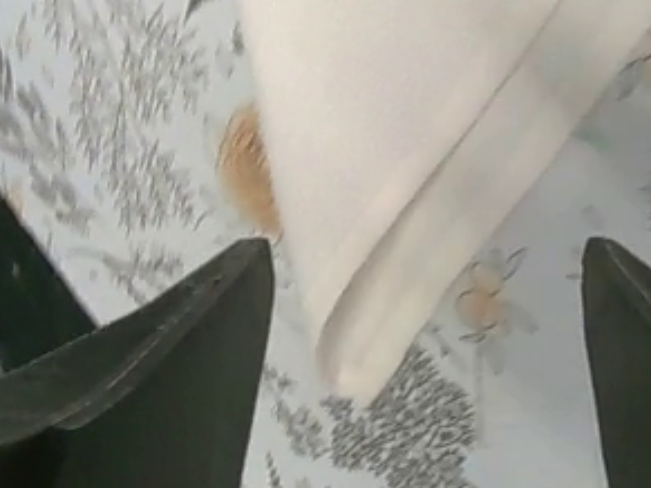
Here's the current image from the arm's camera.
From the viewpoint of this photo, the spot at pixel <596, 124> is 20.5 cm away.
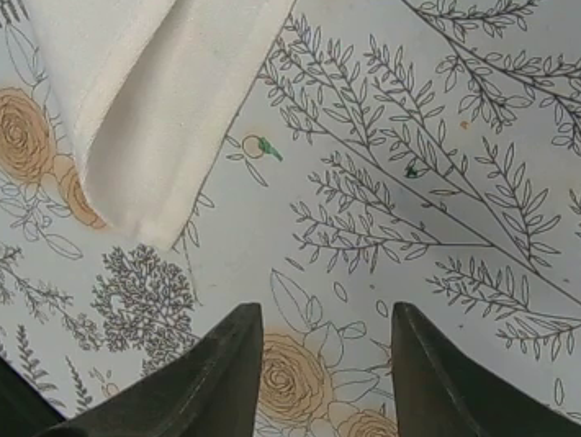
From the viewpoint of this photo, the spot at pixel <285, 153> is 21.4 cm away.
